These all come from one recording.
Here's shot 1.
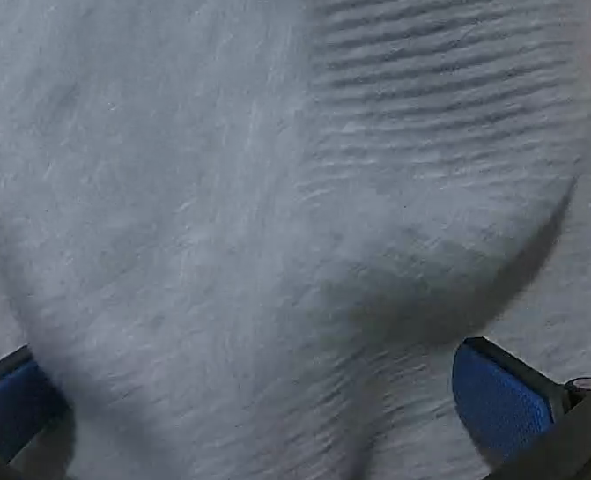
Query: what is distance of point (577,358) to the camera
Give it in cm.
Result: 14.6
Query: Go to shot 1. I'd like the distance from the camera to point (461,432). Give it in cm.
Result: 12.3
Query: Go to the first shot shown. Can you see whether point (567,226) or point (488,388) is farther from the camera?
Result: point (567,226)
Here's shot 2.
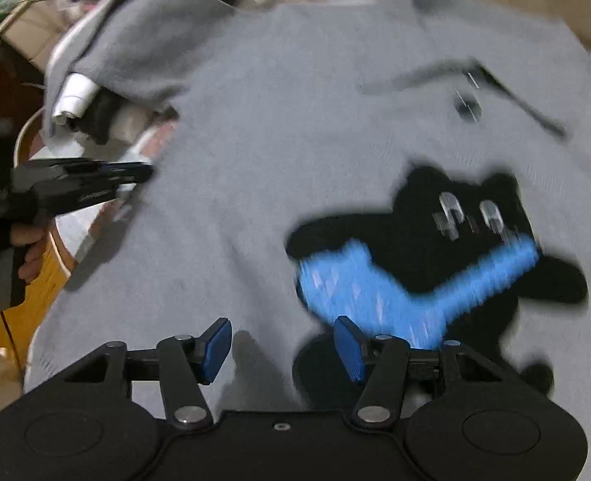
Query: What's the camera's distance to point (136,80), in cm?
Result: 33.4
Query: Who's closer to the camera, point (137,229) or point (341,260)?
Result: point (341,260)
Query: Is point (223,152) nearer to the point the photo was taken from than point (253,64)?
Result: Yes
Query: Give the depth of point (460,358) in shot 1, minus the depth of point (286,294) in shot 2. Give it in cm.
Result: -8.0
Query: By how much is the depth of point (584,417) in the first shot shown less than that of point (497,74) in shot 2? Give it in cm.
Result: 13.0
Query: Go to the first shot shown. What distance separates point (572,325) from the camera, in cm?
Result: 14.9
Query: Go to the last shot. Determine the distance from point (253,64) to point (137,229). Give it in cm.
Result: 24.4
